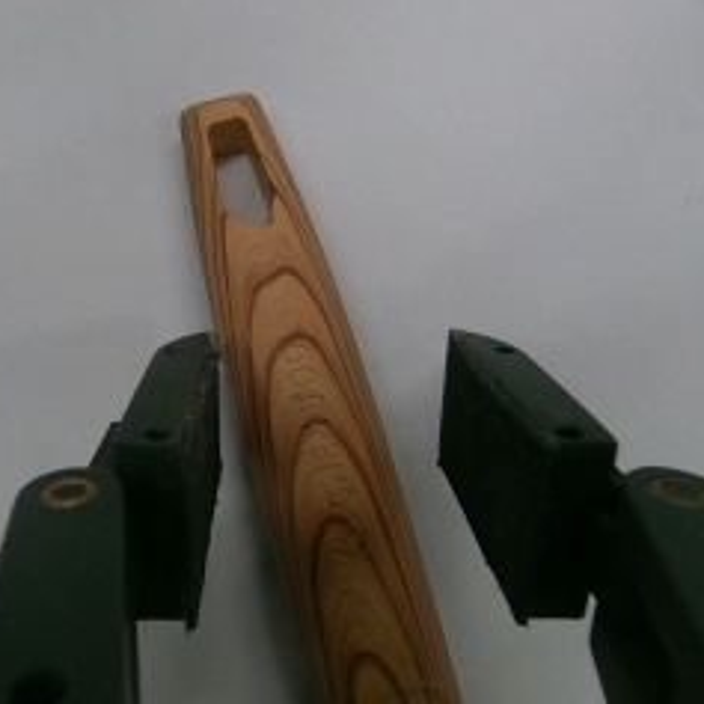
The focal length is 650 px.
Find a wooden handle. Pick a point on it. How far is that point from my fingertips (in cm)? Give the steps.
Where the fingertips would meet: at (319, 390), depth ≈ 11.4 cm
Wooden handle: at (319, 455), depth ≈ 9.9 cm
Forward = object depth − fingertip depth = 9.9 − 11.4 = -1.5 cm
Right of the fingertips ≈ -0.1 cm
Down from the fingertips ≈ 0.9 cm
Straight-line distance = √(forward² + right² + down²) = √((-1.5)² + (-0.1)² + 0.9²) = 1.8 cm
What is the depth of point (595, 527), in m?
0.070
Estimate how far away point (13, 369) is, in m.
0.120
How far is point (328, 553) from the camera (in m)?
0.096
